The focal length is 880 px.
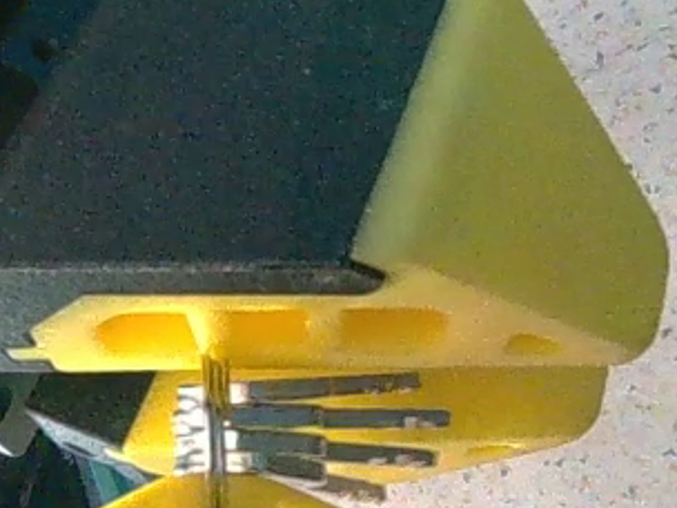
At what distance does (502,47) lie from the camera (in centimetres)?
8.3

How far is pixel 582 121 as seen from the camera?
0.090m

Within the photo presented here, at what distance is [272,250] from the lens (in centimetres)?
7.1

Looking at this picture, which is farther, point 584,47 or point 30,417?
point 584,47

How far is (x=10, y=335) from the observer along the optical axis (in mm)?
79

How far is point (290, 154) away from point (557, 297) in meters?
0.028

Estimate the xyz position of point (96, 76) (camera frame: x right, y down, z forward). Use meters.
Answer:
(-0.022, -0.016, 0.077)

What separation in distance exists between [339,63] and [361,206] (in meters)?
0.014

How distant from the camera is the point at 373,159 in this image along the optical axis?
7.5cm

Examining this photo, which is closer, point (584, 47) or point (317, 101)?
point (317, 101)

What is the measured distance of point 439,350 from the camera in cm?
8.5

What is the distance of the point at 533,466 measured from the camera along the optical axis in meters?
0.269

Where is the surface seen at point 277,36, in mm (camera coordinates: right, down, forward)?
(-6, -20, 80)

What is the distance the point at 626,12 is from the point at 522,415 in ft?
0.709

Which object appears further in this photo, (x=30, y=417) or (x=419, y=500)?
(x=419, y=500)

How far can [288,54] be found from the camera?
0.079 metres
